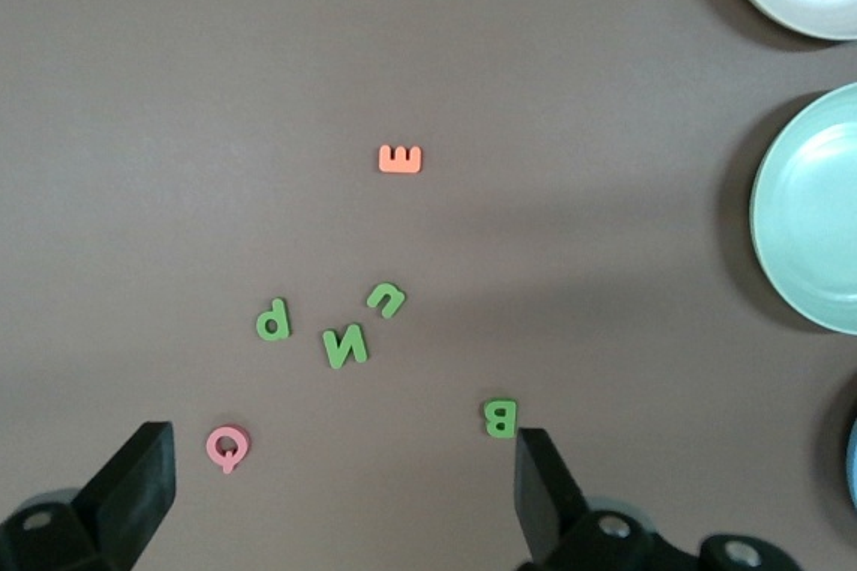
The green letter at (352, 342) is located 299 mm from the end effector's fingertips.
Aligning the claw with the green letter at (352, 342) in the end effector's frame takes 13 mm to the left and 48 mm down.
